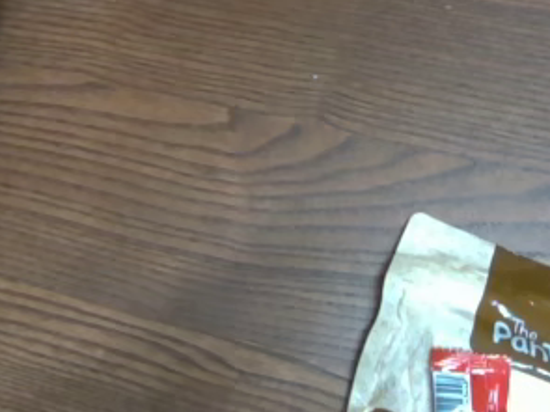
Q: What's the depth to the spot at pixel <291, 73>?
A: Approx. 34.4 cm.
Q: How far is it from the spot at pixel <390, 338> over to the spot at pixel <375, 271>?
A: Approx. 3.9 cm.
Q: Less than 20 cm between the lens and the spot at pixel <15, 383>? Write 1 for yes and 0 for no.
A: 0
